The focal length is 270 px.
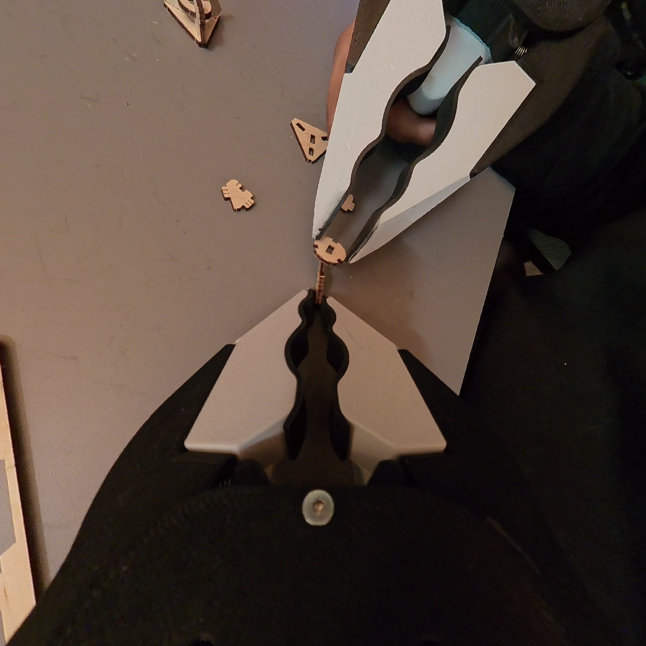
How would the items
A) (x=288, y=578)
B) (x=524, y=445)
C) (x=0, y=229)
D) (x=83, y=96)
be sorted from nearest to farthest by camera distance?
(x=288, y=578) < (x=0, y=229) < (x=83, y=96) < (x=524, y=445)

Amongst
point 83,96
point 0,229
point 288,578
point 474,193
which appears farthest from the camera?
point 474,193

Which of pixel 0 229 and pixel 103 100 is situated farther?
pixel 103 100

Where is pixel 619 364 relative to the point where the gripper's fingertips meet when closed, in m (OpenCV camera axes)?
(0.182, 0.040, 0.014)

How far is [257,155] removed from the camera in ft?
0.522

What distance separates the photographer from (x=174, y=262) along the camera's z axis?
0.128 metres

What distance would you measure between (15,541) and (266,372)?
3.94 inches

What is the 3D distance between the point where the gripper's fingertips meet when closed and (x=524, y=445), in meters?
0.153

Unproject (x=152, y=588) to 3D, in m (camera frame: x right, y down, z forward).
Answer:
(-0.026, 0.040, 0.041)

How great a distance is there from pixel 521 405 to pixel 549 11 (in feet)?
0.629

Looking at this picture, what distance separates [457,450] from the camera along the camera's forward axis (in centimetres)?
6.4

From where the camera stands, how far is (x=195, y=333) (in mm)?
126

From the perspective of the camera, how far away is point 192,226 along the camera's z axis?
0.444 feet

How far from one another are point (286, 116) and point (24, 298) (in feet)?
0.552

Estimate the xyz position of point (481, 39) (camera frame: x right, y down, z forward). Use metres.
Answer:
(0.070, -0.124, 0.119)

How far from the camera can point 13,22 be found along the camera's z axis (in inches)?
4.80

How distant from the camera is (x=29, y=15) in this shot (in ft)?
0.410

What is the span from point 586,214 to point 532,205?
0.048 m

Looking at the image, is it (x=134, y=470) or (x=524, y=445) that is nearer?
(x=134, y=470)

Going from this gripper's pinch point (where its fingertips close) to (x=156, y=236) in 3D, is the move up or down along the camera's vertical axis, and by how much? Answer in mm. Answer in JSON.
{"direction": "up", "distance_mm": 27}

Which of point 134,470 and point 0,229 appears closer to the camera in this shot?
point 134,470

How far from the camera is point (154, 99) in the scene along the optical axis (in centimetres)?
14.1

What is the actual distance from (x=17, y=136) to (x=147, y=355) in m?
0.106

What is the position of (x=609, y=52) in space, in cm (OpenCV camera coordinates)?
(18.8, -17.7, 17.8)

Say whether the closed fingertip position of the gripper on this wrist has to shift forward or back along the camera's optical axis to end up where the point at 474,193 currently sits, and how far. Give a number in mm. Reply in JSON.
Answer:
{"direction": "forward", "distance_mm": 87}

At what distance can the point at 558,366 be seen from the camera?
182 mm

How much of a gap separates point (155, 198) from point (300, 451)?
0.142 meters
